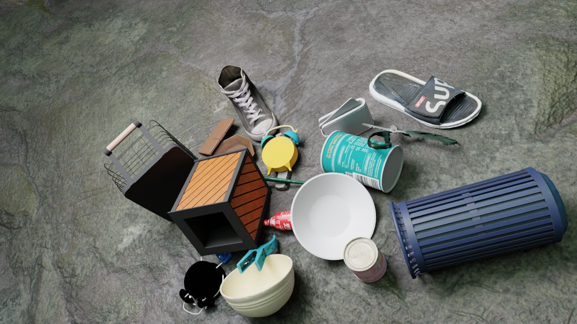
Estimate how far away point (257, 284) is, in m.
0.778
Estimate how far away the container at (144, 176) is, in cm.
102.1
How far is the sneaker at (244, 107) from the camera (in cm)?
110.1
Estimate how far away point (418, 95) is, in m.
0.897
